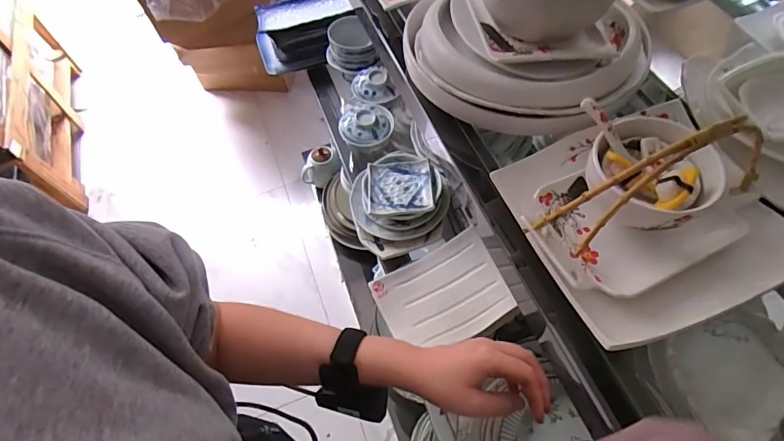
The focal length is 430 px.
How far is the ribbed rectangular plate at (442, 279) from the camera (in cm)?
64.5
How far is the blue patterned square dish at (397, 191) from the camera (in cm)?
83.3
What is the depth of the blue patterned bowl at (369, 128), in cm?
95.4
